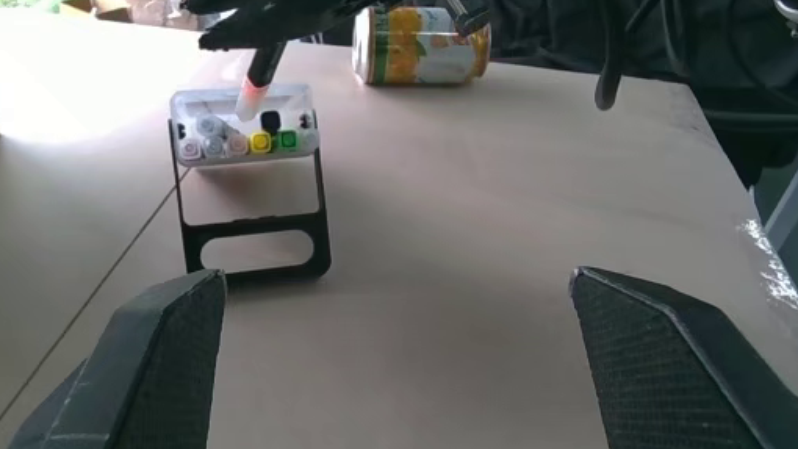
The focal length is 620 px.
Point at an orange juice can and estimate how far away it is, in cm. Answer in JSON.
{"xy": [404, 46], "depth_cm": 48.8}
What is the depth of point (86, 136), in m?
0.45
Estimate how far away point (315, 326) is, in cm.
31.7
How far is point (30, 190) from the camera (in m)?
0.40
